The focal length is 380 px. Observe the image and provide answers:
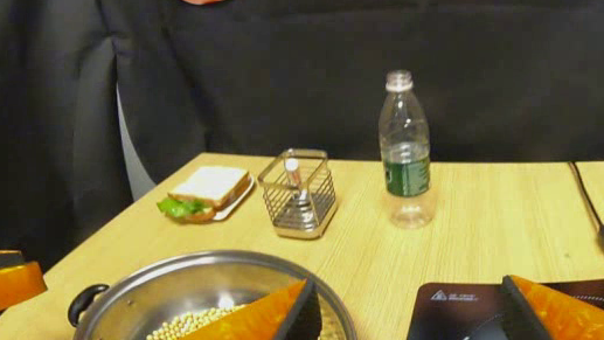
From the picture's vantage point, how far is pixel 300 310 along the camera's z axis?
5.29 inches

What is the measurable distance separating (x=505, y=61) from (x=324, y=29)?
1.085 feet

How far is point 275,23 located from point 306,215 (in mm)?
417

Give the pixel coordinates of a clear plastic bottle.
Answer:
(405, 151)

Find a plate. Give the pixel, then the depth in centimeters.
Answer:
[240, 203], 61.9 centimeters

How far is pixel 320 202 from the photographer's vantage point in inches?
20.61

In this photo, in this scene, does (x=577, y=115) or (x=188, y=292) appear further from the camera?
(x=577, y=115)

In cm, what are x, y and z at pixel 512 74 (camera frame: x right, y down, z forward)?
(34.9, -18.0, 53.6)

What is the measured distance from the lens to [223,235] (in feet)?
1.780

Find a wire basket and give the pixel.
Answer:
(298, 192)

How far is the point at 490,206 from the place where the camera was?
47.9 centimetres

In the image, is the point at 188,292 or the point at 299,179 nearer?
the point at 188,292

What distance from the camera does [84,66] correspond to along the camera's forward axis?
761 millimetres

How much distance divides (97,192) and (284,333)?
101.5 centimetres

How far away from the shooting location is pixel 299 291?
0.149 metres

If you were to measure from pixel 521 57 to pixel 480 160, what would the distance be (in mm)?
233

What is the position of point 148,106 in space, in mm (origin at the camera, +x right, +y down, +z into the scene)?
(-369, -151, 822)

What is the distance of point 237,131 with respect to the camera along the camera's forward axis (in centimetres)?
83.1

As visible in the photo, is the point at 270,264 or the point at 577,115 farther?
the point at 577,115

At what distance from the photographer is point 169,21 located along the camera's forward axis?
2.440 feet
